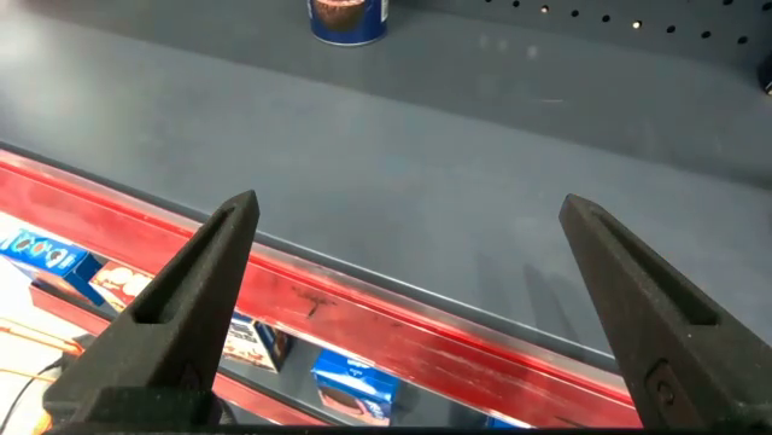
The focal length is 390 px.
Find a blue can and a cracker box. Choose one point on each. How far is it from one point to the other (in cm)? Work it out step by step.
Blue can: pixel (346, 19), depth ~ 28.5 cm
Cracker box: pixel (357, 388), depth ~ 43.0 cm
Difference across the image ~ 33.1 cm
Depth difference = 43.0 - 28.5 = 14.5 cm
Total distance = sqrt(difference across the image**2 + depth difference**2) = sqrt(33.1**2 + 14.5**2) = 36.1 cm
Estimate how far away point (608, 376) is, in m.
0.149
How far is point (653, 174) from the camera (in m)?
0.213
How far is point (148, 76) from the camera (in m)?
0.270
